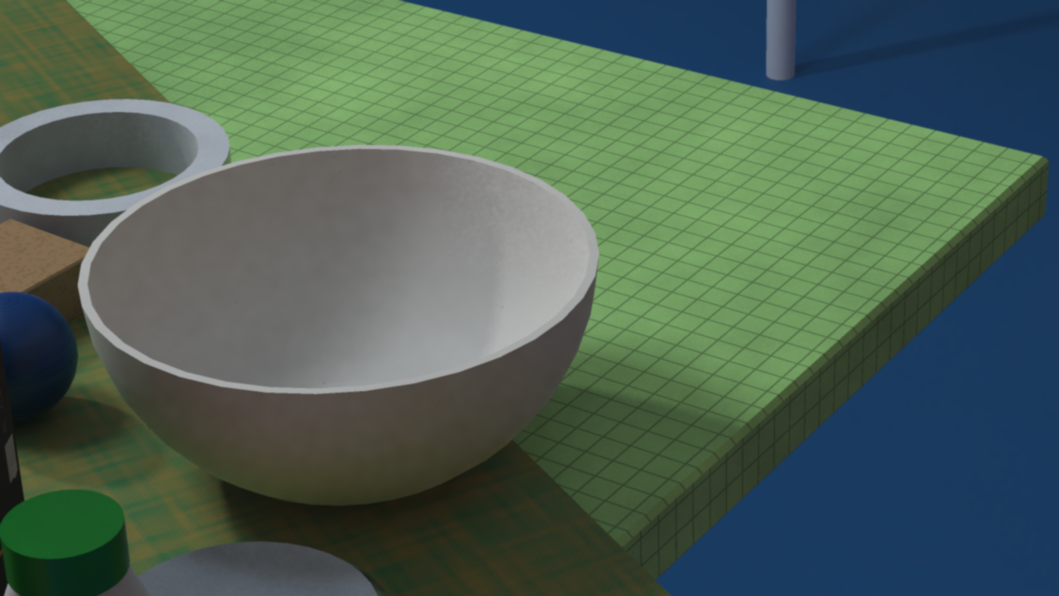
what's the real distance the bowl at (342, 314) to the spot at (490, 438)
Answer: 12.4 cm
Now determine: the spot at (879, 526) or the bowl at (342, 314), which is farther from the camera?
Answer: the spot at (879, 526)
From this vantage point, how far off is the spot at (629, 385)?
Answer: 90.5 cm
